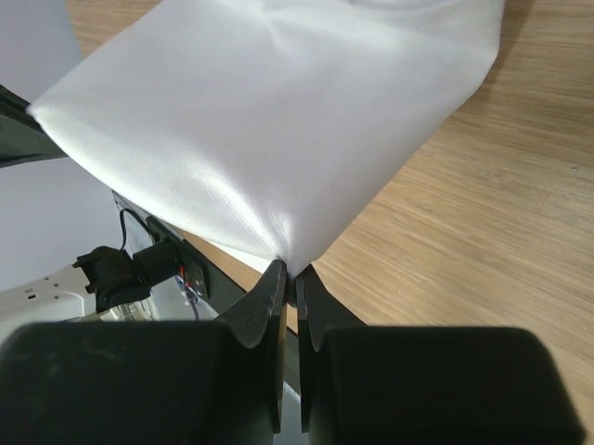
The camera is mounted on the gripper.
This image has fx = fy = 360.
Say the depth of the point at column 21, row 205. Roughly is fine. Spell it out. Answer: seventy centimetres
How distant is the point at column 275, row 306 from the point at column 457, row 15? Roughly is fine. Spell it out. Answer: fifteen centimetres
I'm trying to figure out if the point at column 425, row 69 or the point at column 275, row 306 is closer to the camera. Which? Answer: the point at column 275, row 306
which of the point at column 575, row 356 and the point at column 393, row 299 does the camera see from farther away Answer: the point at column 393, row 299
